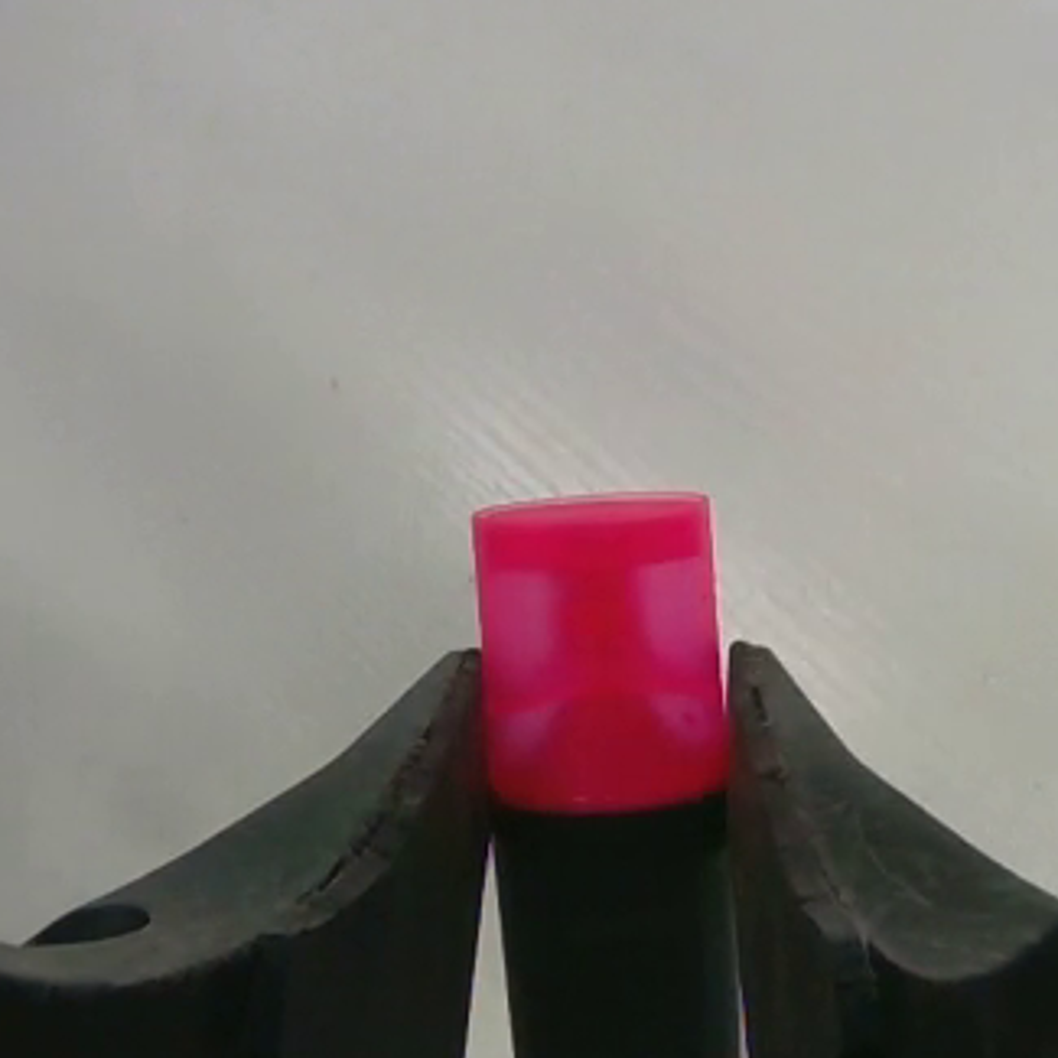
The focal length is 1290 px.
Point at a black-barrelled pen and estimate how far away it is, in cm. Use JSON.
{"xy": [623, 1030], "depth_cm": 14.2}
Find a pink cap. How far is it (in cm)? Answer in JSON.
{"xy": [594, 652], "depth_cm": 13.4}
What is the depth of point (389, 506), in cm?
29.3
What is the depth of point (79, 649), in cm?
29.6
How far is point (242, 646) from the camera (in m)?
0.291
